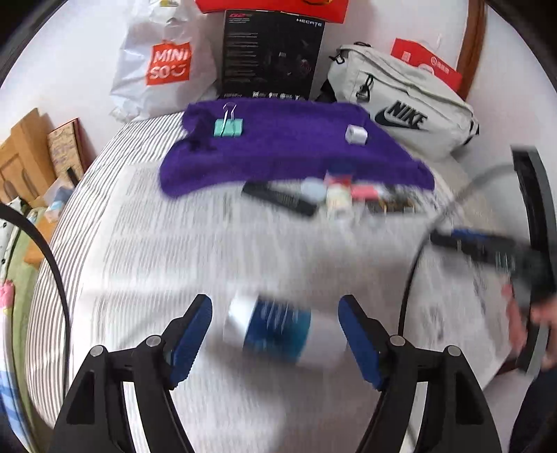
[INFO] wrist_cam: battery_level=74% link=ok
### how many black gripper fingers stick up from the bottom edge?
Two fingers

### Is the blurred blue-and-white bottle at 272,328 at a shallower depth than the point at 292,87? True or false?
True.

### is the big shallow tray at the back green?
No, it's purple.

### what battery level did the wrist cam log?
The wrist cam logged a battery level of 74%.

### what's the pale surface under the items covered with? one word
Cloth

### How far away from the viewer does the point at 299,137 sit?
0.316 metres.

